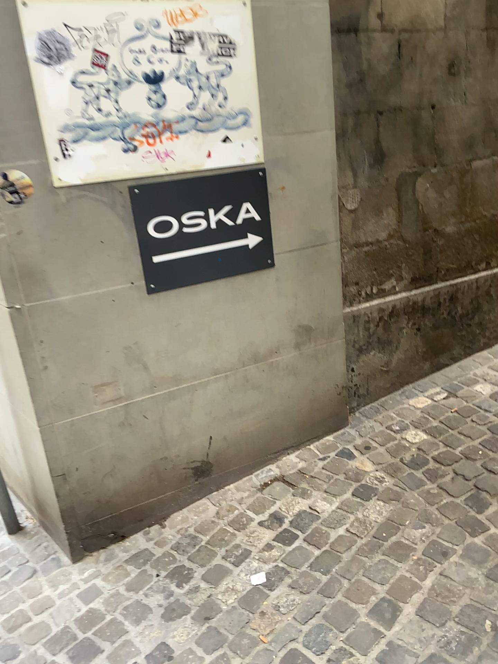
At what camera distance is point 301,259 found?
2.38m

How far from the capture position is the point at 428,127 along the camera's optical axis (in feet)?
8.64

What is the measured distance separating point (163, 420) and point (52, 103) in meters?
1.24

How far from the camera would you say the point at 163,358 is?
2199 mm

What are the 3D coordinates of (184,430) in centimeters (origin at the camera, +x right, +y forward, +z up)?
(-27, 232, -45)

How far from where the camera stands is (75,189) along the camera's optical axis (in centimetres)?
188

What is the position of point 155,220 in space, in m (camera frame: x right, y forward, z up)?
(-0.34, 2.05, 0.39)

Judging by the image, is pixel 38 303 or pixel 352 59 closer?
pixel 38 303

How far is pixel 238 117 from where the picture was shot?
2.09 meters

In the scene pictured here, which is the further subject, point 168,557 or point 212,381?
point 212,381

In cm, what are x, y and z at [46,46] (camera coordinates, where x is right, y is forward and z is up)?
(-63, 174, 88)

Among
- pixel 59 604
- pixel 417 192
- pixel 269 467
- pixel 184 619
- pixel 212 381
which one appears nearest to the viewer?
pixel 184 619

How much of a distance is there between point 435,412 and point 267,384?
87cm

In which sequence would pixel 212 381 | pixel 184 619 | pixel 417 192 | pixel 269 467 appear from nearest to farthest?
pixel 184 619 < pixel 212 381 < pixel 269 467 < pixel 417 192

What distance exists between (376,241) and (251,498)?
1325 millimetres

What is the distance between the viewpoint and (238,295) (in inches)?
90.0

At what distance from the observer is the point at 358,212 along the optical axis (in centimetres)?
257

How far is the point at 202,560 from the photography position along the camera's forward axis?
6.76ft

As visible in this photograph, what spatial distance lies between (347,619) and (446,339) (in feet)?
5.67

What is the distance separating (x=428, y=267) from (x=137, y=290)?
1.56 meters

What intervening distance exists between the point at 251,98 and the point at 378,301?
1.17 m

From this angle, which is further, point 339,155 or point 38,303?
point 339,155

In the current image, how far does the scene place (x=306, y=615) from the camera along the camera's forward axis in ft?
5.74
